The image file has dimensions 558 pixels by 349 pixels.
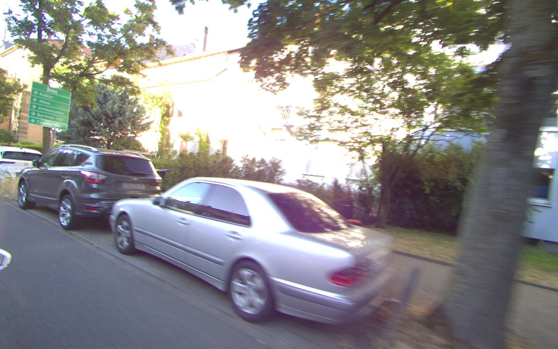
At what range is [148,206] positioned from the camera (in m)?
4.39

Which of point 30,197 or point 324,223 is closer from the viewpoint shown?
point 324,223

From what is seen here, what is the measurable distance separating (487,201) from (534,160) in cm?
49

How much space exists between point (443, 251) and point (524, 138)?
598 centimetres

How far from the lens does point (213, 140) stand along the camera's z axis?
21.8 m

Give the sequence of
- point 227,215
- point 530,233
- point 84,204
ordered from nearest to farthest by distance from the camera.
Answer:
point 530,233
point 227,215
point 84,204

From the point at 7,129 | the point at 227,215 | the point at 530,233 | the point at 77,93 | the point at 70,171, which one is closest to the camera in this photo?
the point at 530,233

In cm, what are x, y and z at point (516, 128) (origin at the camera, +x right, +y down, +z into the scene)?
(214, -47, 259)

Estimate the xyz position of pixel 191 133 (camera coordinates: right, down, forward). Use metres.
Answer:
(-7.21, -3.78, 23.27)

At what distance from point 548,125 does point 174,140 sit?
2019 cm

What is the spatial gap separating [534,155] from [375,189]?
11283mm

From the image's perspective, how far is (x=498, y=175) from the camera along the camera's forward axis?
8.69 feet

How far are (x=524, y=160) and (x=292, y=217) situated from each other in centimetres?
222

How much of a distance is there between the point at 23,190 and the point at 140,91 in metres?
5.98

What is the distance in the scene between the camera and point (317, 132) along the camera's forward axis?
9.80 m

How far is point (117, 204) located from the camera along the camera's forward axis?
514cm

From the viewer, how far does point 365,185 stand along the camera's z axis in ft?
40.0

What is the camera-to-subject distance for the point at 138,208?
4481 mm

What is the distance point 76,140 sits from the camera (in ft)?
51.7

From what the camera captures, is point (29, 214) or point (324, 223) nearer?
point (324, 223)

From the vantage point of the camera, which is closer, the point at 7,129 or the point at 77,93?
the point at 77,93

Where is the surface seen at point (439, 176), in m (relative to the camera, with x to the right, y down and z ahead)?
(5.78, -0.20, 10.41)

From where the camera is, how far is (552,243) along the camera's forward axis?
10.9 m
